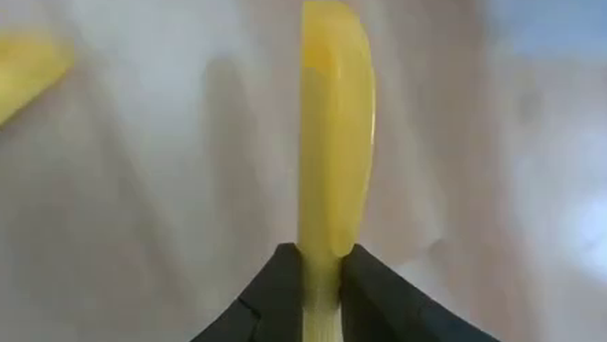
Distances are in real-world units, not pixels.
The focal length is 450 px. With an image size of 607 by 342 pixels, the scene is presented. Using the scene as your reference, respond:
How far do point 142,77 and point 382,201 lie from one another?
82 mm

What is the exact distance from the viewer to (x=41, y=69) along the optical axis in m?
0.092

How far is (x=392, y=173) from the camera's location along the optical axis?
0.147 meters

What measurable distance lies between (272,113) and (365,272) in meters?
0.056

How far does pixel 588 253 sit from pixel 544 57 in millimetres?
88

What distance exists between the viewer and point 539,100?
7.12 inches

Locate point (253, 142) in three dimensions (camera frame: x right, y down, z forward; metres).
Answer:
(-0.014, -0.008, 0.123)

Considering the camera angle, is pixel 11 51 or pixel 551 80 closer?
pixel 11 51

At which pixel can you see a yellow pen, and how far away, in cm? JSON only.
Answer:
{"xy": [334, 128], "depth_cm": 9.5}

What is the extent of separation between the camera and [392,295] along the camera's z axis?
0.253 ft

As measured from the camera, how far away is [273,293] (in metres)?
0.077

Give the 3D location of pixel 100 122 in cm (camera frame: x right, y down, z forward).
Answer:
(-4.9, -1.2, 10.4)

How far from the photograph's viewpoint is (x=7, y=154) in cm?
9.5

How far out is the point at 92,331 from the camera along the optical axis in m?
0.104

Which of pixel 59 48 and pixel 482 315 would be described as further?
pixel 482 315

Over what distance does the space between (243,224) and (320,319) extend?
0.036m

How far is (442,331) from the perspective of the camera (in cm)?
6.5
